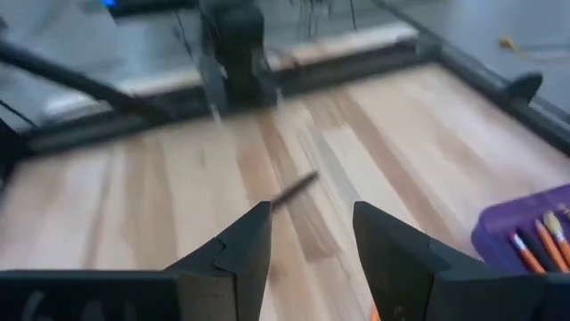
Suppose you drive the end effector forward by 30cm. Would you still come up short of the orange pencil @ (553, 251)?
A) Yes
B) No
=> B
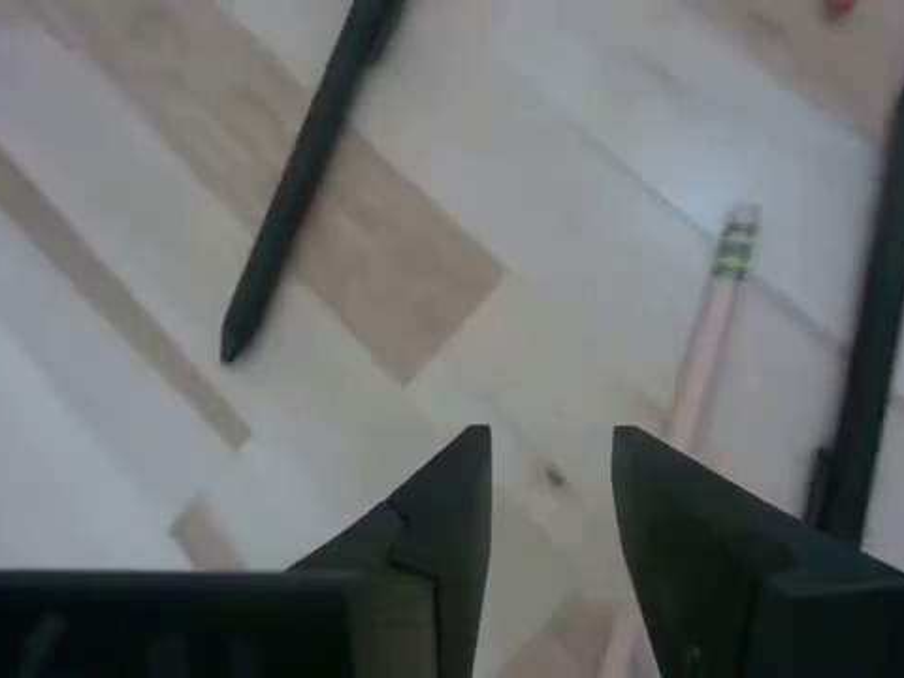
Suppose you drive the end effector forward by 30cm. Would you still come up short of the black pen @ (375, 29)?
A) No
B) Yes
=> A
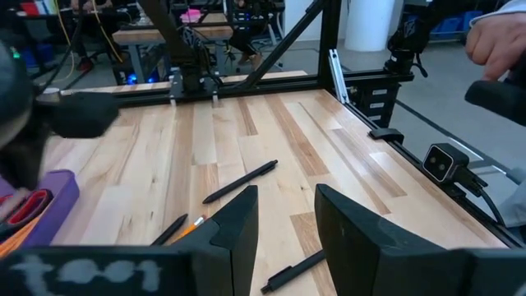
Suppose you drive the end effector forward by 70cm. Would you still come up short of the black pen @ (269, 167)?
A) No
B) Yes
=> A
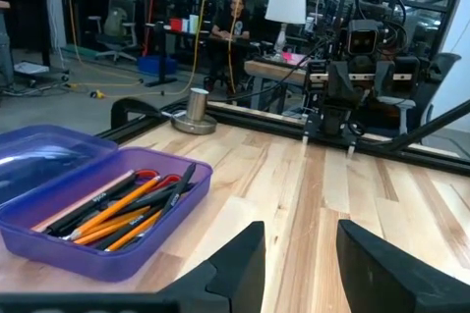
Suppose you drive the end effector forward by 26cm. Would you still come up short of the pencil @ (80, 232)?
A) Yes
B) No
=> B
